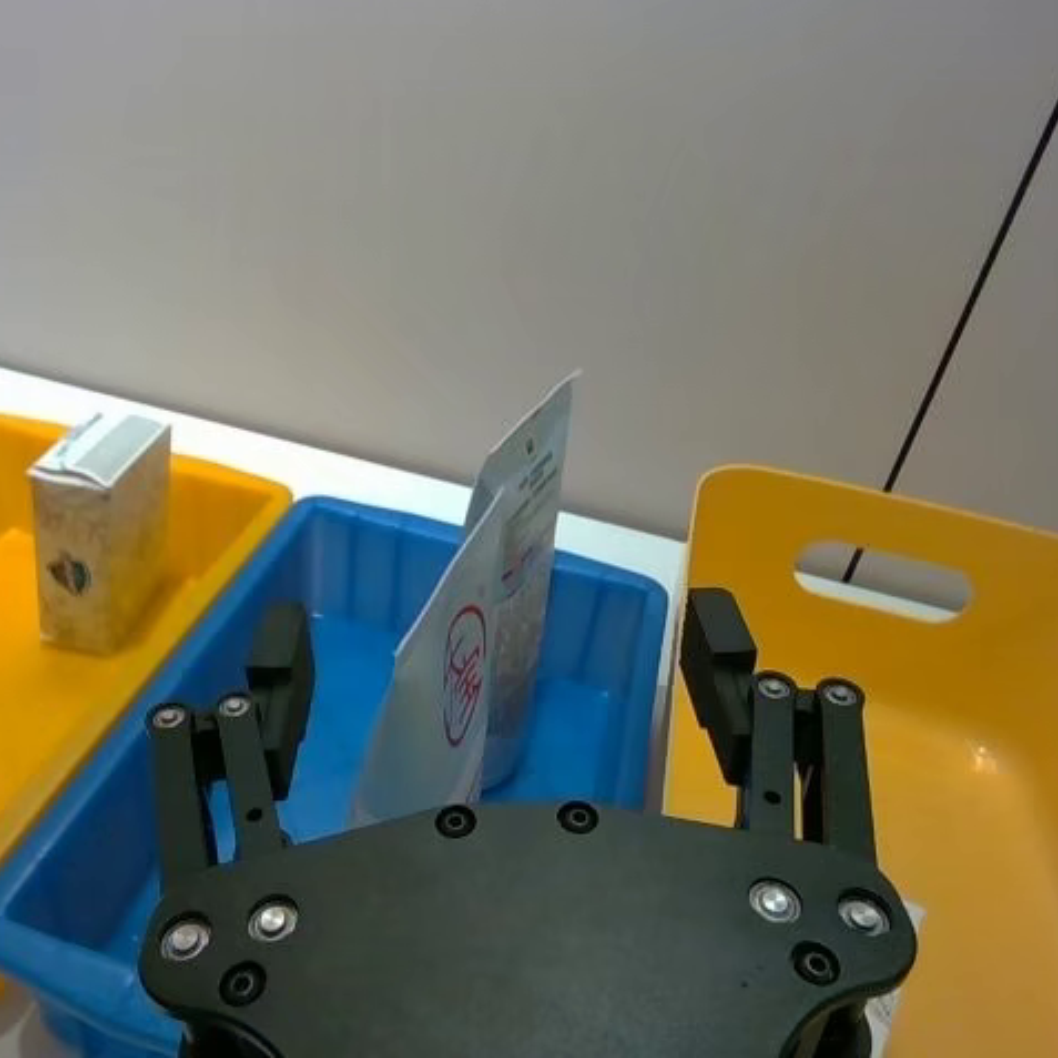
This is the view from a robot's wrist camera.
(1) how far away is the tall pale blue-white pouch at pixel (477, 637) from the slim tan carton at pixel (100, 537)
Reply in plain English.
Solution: Approximately 18.1 centimetres.
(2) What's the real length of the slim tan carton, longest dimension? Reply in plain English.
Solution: It measures roughly 10.6 centimetres.
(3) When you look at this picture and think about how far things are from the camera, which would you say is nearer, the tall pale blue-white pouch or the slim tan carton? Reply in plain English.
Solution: Closer: the tall pale blue-white pouch
